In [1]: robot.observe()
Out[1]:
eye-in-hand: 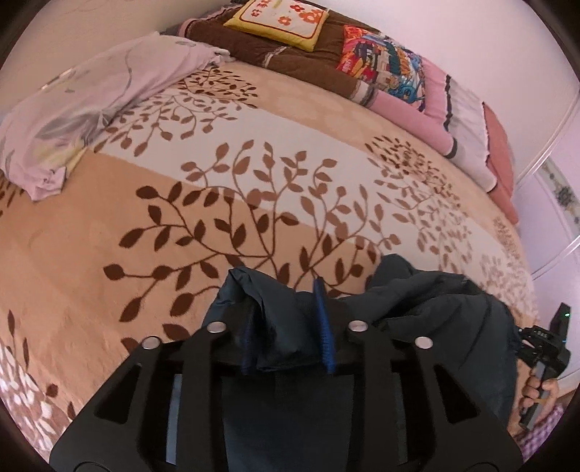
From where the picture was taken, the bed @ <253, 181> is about 28.5 cm away.
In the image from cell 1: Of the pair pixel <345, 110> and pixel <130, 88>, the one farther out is pixel <345, 110>.
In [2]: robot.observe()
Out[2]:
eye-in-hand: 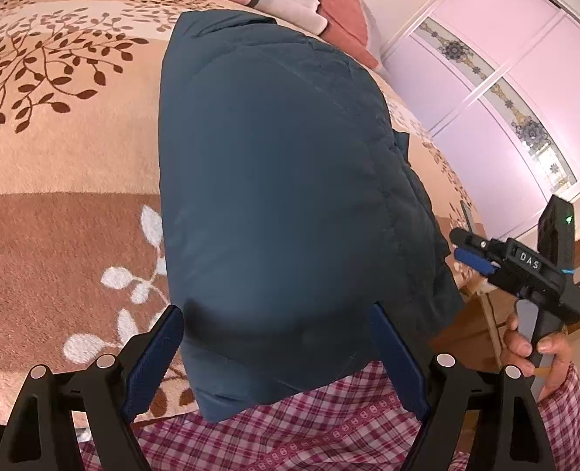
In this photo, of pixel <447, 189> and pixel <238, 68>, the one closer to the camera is pixel <238, 68>.
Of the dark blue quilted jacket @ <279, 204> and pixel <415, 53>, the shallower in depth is the dark blue quilted jacket @ <279, 204>.
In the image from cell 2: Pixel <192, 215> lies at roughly 13.9 cm from the camera.
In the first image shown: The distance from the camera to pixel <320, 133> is 41.4 cm.
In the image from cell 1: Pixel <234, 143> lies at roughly 31.7 cm from the camera.
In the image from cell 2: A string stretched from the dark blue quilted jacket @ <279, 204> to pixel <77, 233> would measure 14.8 cm.
